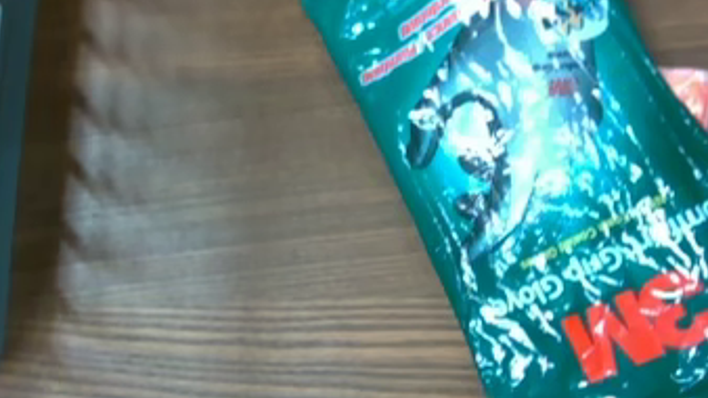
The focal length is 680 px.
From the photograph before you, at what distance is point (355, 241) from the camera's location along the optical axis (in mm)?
337

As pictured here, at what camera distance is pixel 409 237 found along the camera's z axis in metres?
0.334

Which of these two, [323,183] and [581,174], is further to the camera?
[323,183]

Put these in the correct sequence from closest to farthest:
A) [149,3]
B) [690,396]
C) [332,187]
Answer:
1. [690,396]
2. [332,187]
3. [149,3]

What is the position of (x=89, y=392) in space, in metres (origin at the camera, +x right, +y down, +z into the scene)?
(-0.135, 0.099, 0.342)

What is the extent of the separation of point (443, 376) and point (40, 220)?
22.6cm

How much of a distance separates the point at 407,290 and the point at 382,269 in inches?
0.63

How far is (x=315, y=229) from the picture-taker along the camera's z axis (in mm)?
341

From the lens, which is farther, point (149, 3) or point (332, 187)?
point (149, 3)

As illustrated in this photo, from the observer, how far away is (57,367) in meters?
0.348

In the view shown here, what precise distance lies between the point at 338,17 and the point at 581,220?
0.157 metres

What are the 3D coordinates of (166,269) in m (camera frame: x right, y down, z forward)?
(-0.096, 0.036, 0.349)

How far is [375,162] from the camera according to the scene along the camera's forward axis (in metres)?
0.344

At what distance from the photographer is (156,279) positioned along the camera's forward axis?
1.144 feet

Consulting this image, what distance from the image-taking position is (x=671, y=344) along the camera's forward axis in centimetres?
26.6

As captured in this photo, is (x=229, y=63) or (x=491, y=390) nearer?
(x=491, y=390)

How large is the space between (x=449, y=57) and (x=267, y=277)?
13.8 centimetres

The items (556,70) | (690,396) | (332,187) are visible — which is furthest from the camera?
(332,187)

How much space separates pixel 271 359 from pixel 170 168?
0.113 meters

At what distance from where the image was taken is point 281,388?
32.8cm

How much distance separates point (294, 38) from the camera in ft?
1.192

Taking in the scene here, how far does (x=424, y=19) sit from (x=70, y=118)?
0.199 meters

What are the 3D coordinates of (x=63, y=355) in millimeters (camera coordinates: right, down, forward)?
(-150, 81, 348)
